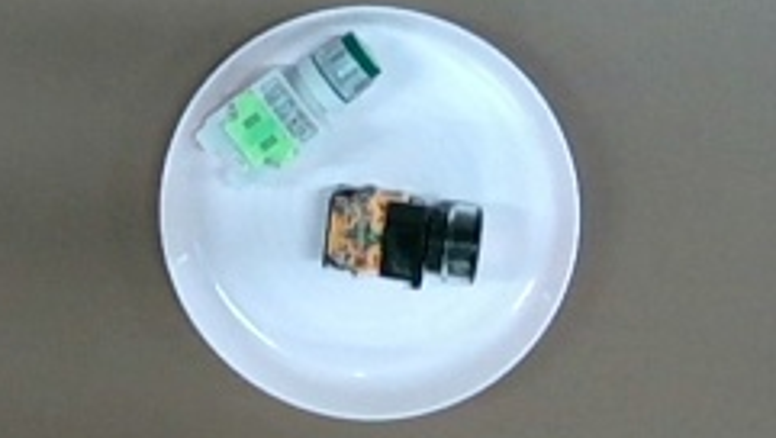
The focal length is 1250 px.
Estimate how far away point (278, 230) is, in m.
0.57
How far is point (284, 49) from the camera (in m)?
0.55
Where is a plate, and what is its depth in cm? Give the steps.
Pixel: (452, 127)
Edge pixels: (162, 214), (577, 214)
Size in pixels = 577 − 162 = 415 px
Physical size ≈ 18.4 cm
Depth = focal length × physical size / size in pixels = 1250 × 18.4 / 415 = 55.4 cm
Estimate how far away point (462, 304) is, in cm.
56.0
